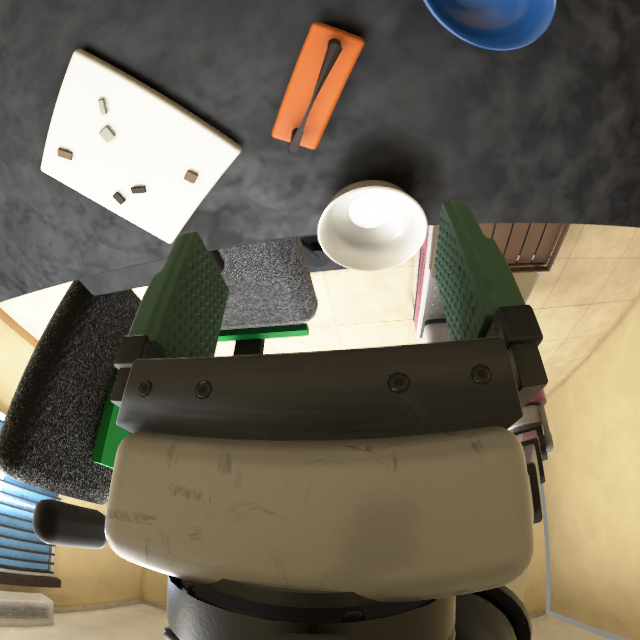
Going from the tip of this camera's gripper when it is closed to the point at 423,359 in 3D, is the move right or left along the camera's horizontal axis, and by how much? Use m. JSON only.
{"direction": "right", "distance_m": 0.021}

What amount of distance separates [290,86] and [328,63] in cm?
6.2

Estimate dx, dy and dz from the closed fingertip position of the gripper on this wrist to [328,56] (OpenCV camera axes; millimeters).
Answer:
(6, -175, 62)

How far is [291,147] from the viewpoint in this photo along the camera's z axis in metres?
0.263

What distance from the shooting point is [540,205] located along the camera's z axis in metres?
0.351

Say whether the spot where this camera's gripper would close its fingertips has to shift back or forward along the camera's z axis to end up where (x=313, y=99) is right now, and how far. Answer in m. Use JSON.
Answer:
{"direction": "forward", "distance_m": 0.095}

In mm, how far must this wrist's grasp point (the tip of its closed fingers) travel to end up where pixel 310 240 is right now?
1273

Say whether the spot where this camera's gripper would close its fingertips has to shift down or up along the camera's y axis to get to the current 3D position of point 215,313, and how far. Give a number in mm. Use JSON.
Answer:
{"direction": "down", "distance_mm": 26}

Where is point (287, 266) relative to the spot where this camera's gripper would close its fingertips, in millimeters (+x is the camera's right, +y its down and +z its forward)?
(-88, -114, 720)

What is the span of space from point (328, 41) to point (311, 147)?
115 mm

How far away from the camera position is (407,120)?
11.20 inches

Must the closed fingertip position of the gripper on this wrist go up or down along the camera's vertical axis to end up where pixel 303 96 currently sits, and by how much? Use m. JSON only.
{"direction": "up", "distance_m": 0.182}

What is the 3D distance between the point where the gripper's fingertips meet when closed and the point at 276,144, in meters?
0.253

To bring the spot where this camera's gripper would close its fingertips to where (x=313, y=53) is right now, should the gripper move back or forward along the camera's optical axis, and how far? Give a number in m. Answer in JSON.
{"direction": "forward", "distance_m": 0.088}

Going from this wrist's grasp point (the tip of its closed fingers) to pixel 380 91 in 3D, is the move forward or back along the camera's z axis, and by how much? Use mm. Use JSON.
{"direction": "forward", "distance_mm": 132}

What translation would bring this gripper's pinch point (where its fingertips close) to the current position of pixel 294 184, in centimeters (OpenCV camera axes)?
(-3.1, -13.2, 23.0)

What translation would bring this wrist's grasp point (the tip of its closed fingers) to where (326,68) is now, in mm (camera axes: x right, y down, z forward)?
(5, -169, 71)

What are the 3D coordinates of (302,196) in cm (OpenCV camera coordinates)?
(-2.1, -15.1, 37.3)

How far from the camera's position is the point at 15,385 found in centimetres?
192.4

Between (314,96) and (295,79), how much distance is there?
4.5 cm
